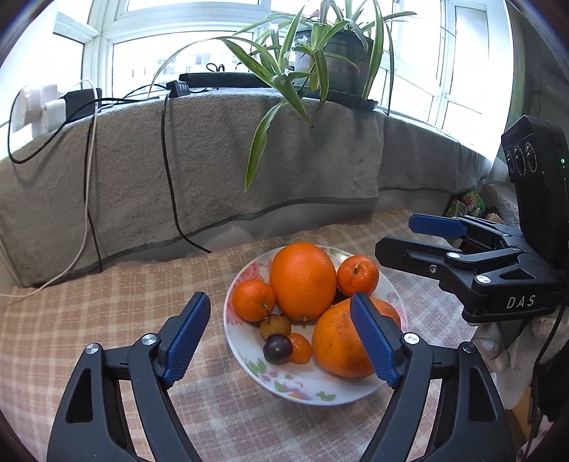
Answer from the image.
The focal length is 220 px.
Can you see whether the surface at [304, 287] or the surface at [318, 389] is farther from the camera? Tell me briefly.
Looks like the surface at [304, 287].
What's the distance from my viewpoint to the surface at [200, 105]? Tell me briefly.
Maybe 188 mm.
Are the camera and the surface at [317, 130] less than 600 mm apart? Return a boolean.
True
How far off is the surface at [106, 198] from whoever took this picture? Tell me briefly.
Maybe 195 mm.
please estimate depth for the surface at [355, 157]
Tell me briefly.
Somewhere near 294 mm.
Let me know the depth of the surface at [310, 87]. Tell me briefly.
The depth is 198 mm.
